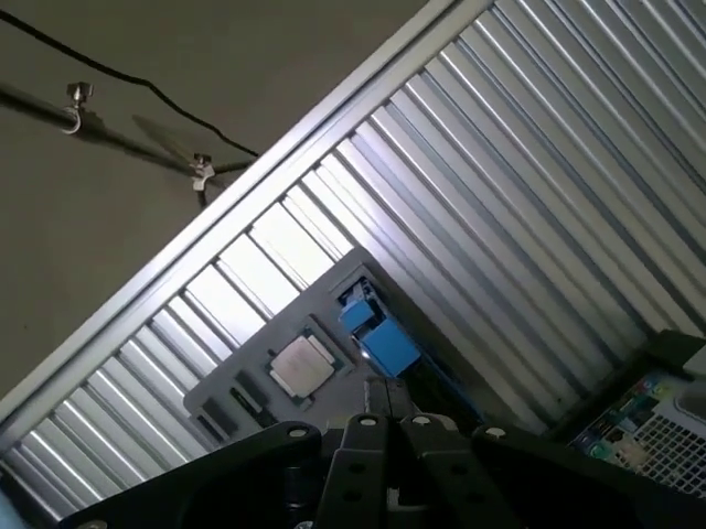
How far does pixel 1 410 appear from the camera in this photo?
1.236ft

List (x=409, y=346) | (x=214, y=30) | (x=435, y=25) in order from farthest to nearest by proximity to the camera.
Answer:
(x=214, y=30) > (x=435, y=25) > (x=409, y=346)

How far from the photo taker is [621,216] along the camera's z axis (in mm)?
376

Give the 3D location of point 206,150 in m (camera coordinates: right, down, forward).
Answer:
(-0.378, -0.307, 1.115)

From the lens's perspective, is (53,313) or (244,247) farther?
(53,313)

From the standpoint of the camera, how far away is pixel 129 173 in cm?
112.0

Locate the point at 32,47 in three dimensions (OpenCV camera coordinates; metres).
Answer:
(-0.812, -0.561, 1.090)

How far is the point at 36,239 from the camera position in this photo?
1.138m

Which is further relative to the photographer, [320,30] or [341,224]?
[320,30]

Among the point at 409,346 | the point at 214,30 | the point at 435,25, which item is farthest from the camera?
the point at 214,30

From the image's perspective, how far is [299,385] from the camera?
0.360 metres

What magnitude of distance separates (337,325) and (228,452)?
27.1 cm

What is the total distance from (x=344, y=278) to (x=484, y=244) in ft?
0.409

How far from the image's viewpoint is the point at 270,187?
1.210 ft

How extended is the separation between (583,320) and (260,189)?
0.303 metres

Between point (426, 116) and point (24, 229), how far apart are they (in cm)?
120.6

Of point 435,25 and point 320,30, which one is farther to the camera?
point 320,30

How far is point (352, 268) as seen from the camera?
36.7 cm

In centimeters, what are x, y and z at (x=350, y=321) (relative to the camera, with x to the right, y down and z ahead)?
(-0.2, 2.5, 21.6)

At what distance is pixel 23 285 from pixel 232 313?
1098 millimetres

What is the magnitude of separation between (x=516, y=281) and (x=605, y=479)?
0.309 metres

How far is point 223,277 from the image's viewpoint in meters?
0.374

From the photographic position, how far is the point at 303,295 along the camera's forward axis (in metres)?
0.369
